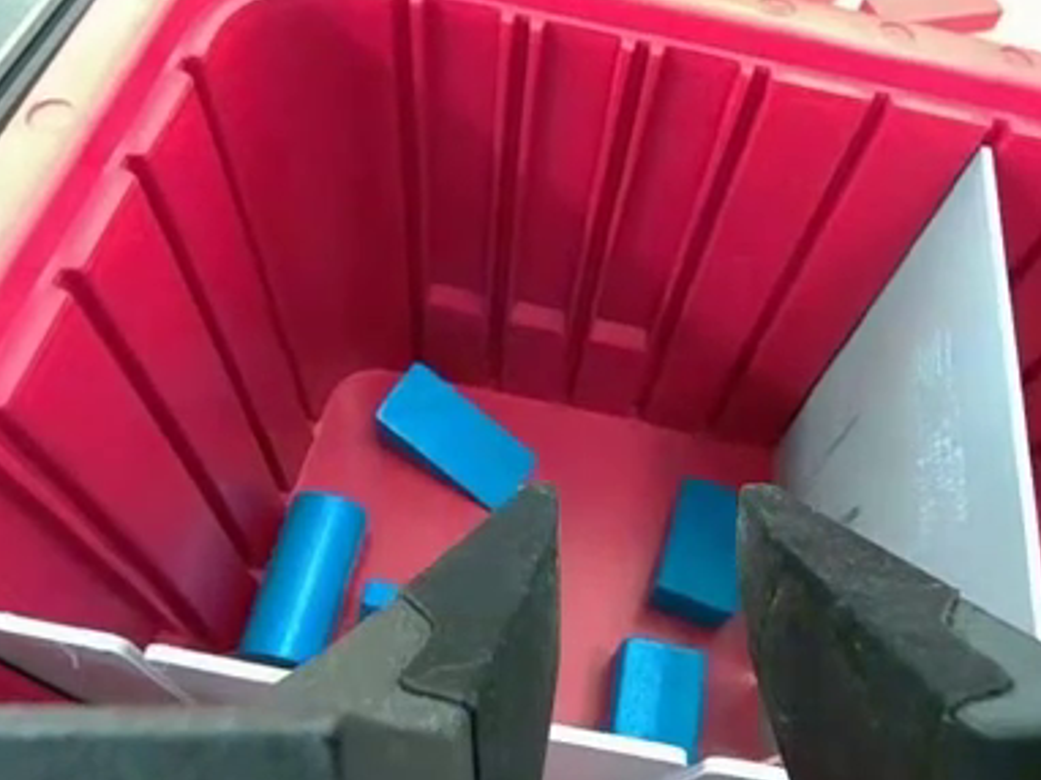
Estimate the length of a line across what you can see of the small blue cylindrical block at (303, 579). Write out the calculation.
True size: about 2.7 cm
Edge pixels: (270, 567), (344, 594)
Size in the image = sqrt((344 - 270)^2 + (594 - 567)^2) = 79 px
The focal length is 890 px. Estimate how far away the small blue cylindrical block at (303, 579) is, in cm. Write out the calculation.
Depth = focal length * true size / size in the image = 890 * 2.7 / 79 = 30.4 cm
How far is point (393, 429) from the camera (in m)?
0.35
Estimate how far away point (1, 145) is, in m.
0.18
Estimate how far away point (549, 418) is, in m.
0.38
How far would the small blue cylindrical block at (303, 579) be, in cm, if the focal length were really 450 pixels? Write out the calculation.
Depth = focal length * true size / size in the image = 450 * 2.7 / 79 = 15.4 cm
